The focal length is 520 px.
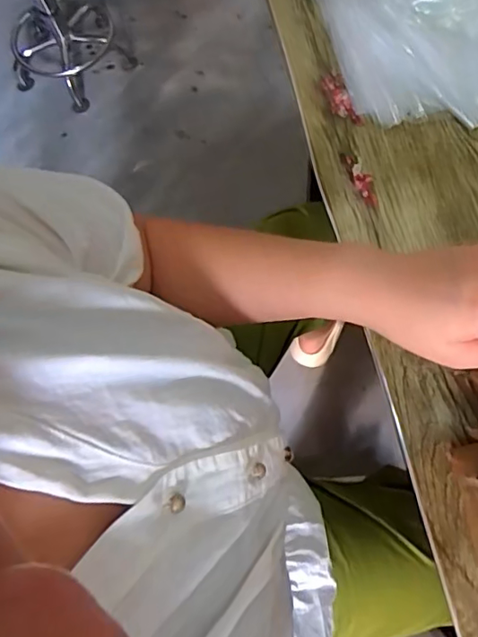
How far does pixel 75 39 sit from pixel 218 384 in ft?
4.975

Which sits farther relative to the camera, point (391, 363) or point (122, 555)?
point (391, 363)

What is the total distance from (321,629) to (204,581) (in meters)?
0.275

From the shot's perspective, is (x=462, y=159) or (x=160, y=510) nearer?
(x=160, y=510)

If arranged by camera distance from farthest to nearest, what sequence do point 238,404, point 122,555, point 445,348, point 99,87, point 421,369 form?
1. point 99,87
2. point 421,369
3. point 238,404
4. point 445,348
5. point 122,555

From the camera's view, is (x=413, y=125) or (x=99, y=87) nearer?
(x=413, y=125)

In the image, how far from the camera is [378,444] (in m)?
1.168

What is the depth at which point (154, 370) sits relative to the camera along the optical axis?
302mm

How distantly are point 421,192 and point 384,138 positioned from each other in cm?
7.0

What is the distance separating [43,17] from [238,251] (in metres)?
1.533

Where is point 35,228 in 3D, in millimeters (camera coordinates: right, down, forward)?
(-112, -51, 290)

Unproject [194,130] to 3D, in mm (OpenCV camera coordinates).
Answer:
(-126, -521, 1388)

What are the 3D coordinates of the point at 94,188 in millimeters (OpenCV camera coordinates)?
(-106, -96, 379)

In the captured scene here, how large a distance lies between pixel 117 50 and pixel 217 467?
1540mm

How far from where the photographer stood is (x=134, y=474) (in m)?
0.288

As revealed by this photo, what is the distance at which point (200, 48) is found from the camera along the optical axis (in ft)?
4.943

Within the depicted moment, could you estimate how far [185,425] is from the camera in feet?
1.013

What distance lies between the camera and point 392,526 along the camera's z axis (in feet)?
2.169

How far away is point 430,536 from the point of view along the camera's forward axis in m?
0.454

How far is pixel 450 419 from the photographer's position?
0.468 meters

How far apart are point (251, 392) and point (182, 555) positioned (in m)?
0.110

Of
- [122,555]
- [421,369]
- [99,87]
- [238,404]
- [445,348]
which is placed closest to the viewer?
[122,555]

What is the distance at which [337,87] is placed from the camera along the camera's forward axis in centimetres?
55.1
